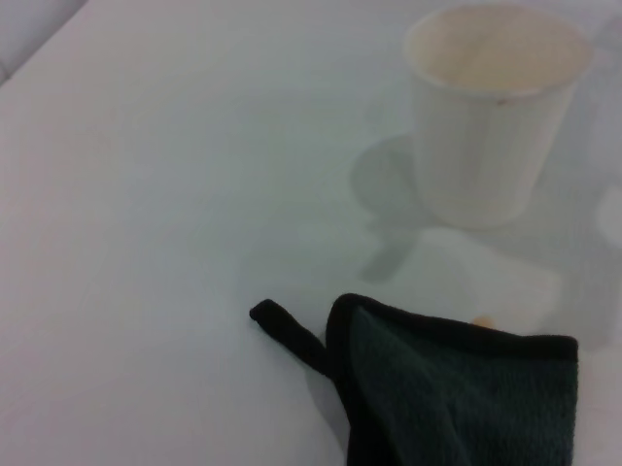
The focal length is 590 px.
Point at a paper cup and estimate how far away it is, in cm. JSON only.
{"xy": [495, 111], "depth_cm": 22.0}
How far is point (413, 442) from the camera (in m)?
0.202
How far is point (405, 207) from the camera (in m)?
0.298
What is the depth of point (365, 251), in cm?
27.9
